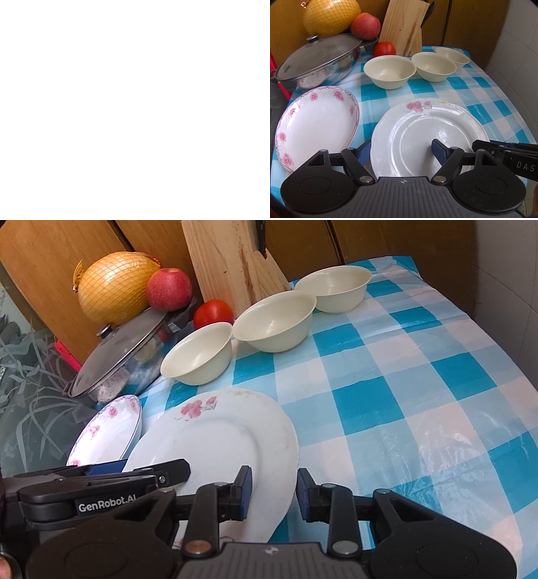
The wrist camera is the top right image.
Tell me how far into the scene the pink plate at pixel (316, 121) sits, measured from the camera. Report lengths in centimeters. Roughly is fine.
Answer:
It's roughly 20 centimeters from the lens.
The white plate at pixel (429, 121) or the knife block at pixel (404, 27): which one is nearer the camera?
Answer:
The white plate, it seems.
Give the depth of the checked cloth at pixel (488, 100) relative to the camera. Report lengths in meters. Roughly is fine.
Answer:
It's about 0.28 meters away.
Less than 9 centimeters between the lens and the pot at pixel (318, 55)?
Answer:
No.
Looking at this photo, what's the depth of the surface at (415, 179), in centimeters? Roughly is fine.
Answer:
6 centimeters from the camera.
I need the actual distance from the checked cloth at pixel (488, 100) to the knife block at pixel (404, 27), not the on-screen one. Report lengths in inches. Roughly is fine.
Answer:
Just about 13 inches.
